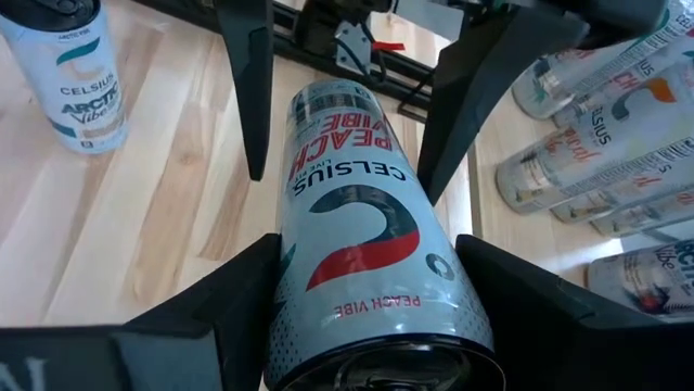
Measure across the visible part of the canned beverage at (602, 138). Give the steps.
Actual size ≈ 5.3 cm
Endpoints: (589, 114), (624, 179)
Size in pixels = √((624 − 589)² + (179 − 114)²) = 74 px
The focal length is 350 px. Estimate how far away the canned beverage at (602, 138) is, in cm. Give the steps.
Distance from the camera = focal length × actual size / size in pixels = 350 × 5.3 / 74 = 25.1 cm
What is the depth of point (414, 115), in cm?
52.9
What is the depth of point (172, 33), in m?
0.41
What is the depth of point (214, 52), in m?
0.43
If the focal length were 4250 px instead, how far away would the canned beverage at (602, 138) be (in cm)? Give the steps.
Distance from the camera = focal length × actual size / size in pixels = 4250 × 5.3 / 74 = 304.4 cm
